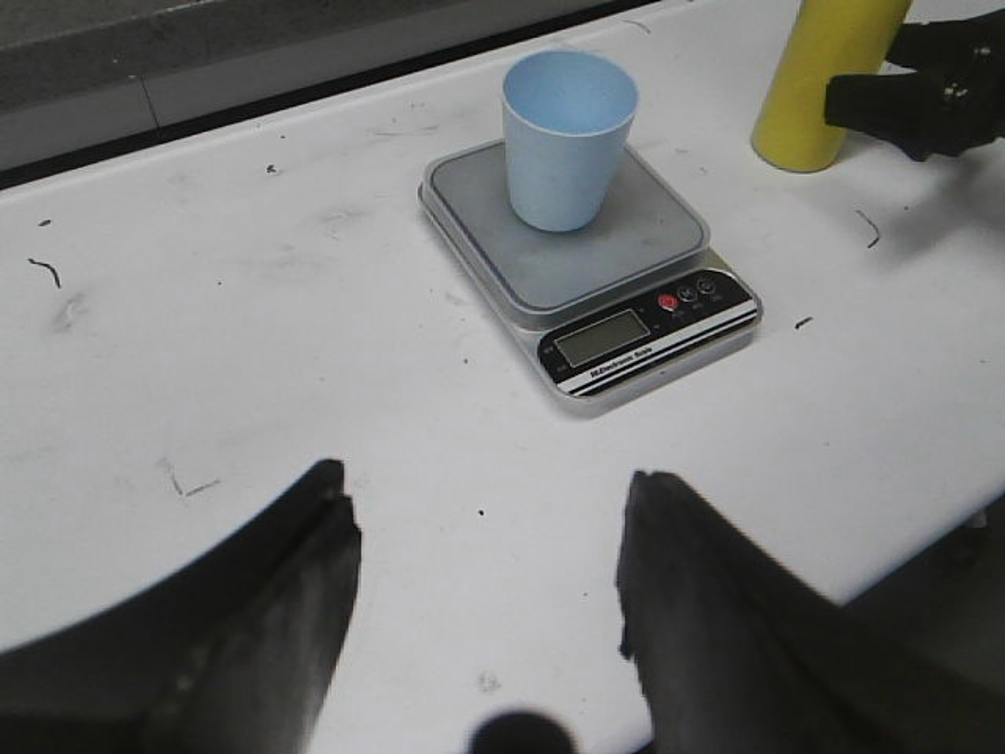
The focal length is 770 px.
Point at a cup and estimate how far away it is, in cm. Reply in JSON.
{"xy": [570, 102], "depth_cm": 45.5}
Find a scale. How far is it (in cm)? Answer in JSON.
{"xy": [619, 305], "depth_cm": 45.6}
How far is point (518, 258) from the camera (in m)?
0.454
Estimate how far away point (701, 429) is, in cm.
43.2
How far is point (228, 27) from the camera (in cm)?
51.8
